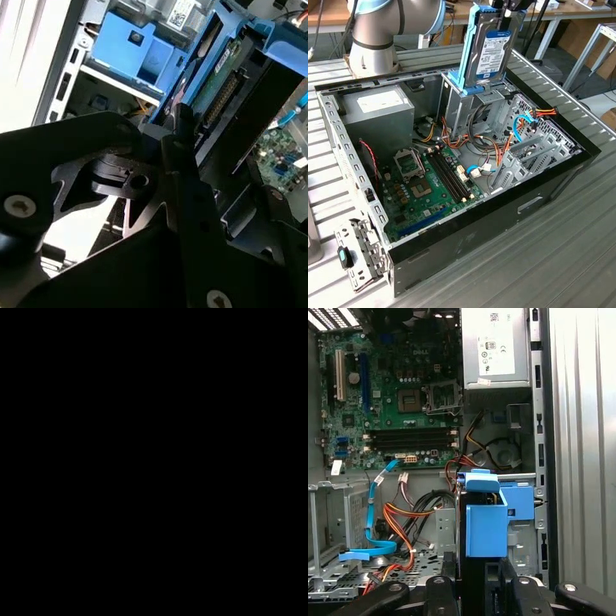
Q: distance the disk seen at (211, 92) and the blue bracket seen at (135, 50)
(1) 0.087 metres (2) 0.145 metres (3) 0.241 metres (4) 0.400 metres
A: 2
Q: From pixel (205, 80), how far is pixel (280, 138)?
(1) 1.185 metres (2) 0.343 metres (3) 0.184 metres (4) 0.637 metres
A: 2
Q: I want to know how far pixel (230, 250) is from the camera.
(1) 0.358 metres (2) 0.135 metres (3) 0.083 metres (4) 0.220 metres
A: 3
